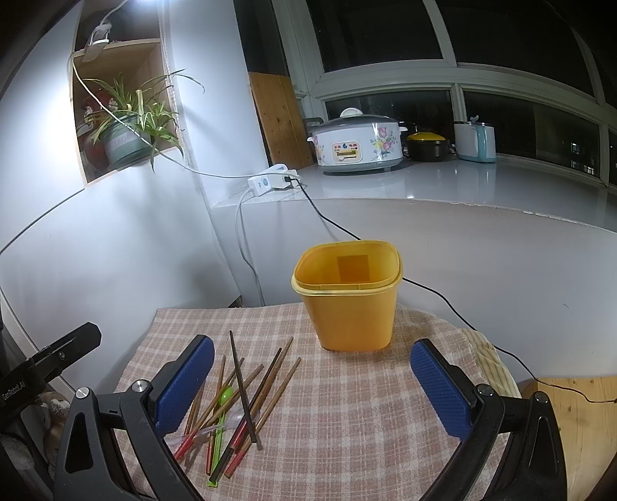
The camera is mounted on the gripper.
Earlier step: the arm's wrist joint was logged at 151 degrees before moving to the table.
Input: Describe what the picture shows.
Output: Two gripper jaws with blue pads reach over a plaid cloth holding a pile of chopsticks and other utensils and a yellow container, with a plant on a shelf and kitchen items on a windowsill behind.
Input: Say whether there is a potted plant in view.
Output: Yes, there is.
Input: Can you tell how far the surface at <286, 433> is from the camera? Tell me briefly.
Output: Roughly 251 mm from the viewpoint.
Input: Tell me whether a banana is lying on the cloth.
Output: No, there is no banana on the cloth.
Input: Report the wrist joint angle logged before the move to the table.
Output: 151 degrees
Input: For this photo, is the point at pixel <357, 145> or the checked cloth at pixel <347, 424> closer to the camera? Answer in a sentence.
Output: The checked cloth is nearer.
